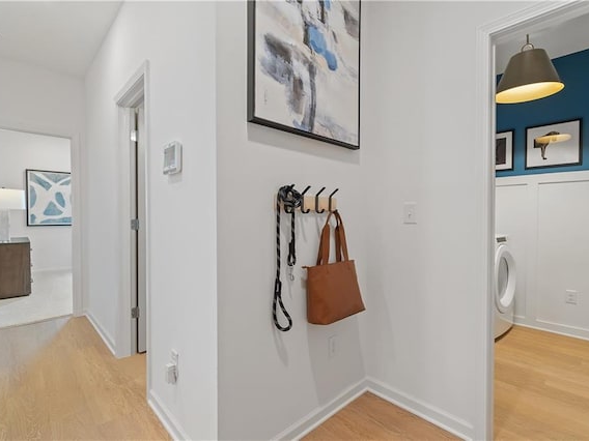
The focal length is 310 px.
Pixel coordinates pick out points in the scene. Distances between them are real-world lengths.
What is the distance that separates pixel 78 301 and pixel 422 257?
3733mm

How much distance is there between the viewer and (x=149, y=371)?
191cm

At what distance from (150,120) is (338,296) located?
151 centimetres

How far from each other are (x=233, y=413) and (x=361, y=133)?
5.53 feet

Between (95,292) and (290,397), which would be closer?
(290,397)

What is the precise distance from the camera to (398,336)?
6.18 ft

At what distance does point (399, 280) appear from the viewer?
6.15 feet

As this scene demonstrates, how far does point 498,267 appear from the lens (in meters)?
2.92

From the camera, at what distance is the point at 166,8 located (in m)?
1.69

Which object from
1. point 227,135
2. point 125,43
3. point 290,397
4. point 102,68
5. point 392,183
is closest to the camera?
point 227,135

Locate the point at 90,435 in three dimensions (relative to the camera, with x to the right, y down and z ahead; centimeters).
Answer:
(-105, 112, 163)

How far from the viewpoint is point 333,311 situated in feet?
5.15

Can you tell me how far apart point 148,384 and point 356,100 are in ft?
7.06

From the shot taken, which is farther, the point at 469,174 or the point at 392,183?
the point at 392,183

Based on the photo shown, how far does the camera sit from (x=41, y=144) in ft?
19.5

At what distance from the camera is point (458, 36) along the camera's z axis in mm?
1608

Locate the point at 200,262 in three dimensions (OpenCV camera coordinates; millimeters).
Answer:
(-418, 187, 1392)

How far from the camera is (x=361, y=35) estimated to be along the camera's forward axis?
1.96 metres

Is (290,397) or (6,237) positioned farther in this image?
(6,237)

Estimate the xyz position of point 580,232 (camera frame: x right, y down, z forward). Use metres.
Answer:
(2.65, 0.11, 2.81)

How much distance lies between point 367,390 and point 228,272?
53.0 inches

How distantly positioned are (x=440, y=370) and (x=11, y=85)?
4572mm

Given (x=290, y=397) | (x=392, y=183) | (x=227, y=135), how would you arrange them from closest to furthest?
1. (x=227, y=135)
2. (x=290, y=397)
3. (x=392, y=183)
